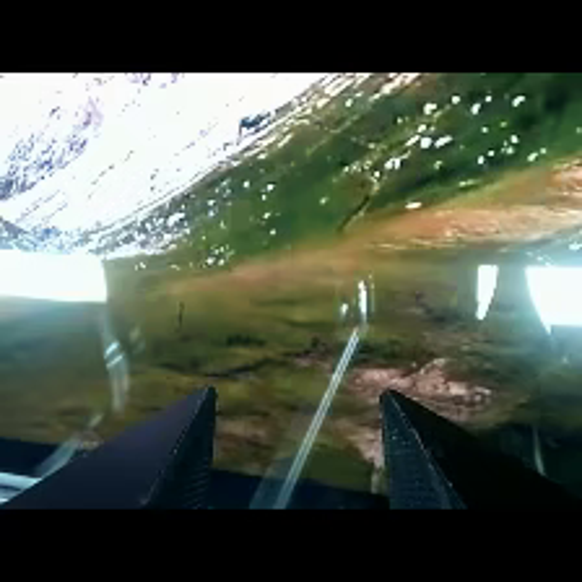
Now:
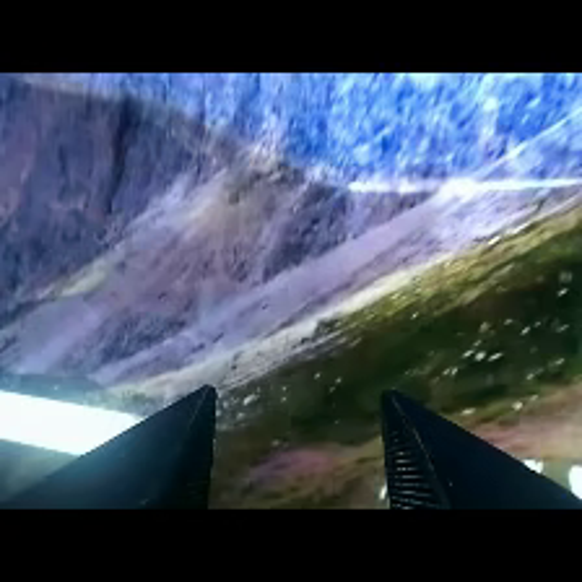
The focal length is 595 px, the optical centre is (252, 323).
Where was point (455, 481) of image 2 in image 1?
on the gripper
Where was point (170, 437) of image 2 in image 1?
on the gripper
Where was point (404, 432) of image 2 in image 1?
on the gripper
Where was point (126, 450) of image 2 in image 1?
on the gripper
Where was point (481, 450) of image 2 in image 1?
on the gripper
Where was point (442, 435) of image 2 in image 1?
on the gripper
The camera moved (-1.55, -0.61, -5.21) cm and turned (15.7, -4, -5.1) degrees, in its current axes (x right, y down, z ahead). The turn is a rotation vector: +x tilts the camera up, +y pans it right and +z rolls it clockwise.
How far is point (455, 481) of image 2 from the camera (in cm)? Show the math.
Match in image 1: it moves with the camera, so can't triangulate
Depth: about 12.2 cm
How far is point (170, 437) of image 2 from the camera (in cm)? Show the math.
Match in image 1: it moves with the camera, so can't triangulate
Depth: about 13.5 cm
